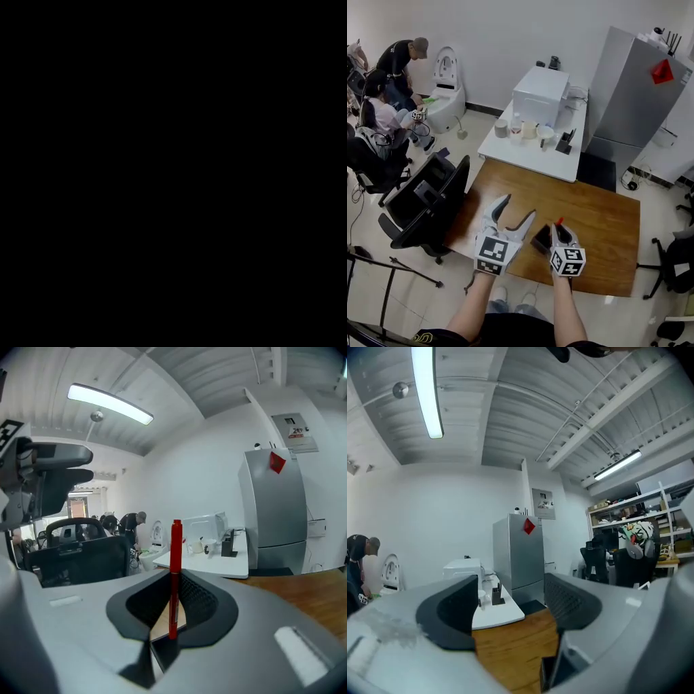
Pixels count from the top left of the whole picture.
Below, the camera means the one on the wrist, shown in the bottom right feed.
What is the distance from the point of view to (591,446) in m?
1.573

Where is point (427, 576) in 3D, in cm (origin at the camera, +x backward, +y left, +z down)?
(-100.9, 133.0, 81.5)

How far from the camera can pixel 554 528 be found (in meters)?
1.798

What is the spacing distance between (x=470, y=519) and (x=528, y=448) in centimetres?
163.7

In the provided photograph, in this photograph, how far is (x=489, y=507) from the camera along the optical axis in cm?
160.4

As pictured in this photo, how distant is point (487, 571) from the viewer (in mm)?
1281

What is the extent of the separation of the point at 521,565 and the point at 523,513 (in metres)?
0.900

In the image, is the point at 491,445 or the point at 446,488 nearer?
the point at 446,488

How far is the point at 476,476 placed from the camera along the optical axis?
1.625m

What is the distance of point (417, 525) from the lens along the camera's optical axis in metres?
1.088

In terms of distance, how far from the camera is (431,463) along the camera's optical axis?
52.48 inches

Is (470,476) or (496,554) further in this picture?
(470,476)

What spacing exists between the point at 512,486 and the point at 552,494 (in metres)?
0.797

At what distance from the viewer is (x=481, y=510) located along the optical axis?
5.034ft

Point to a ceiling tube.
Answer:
(428, 391)

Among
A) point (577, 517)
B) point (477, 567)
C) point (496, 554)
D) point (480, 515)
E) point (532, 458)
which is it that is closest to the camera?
point (477, 567)

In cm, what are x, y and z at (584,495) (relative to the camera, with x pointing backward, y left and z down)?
(-279.6, -188.4, -73.4)

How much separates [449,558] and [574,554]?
2458mm
